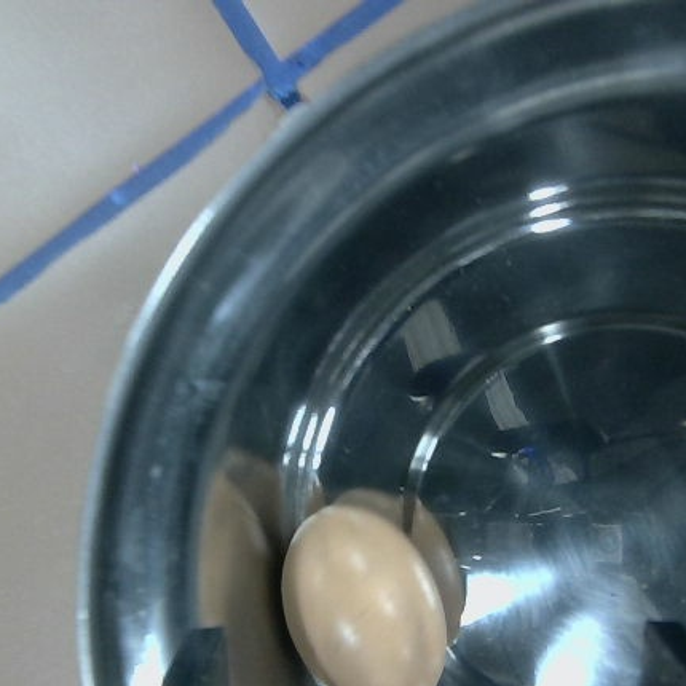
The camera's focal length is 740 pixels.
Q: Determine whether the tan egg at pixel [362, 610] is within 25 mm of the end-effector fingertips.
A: nope
